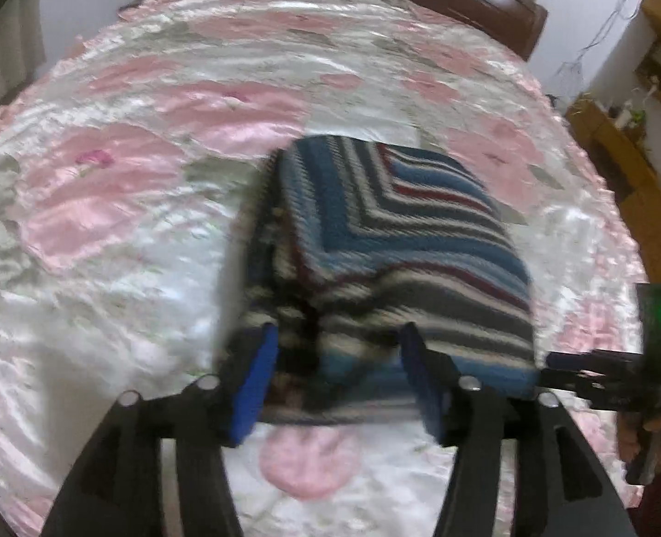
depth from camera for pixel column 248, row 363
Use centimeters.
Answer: From where the picture was taken, pixel column 248, row 363 is about 9 cm away.
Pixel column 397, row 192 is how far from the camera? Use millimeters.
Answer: The depth of pixel column 397, row 192 is 217 mm.
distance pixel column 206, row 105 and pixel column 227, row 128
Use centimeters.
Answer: A string stretched from pixel column 206, row 105 to pixel column 227, row 128 would measure 6 cm.
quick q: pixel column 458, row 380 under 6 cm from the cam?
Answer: No.
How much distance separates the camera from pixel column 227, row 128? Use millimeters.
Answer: Pixel column 227, row 128 sits 280 mm from the camera.
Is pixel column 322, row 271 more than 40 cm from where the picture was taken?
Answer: No.
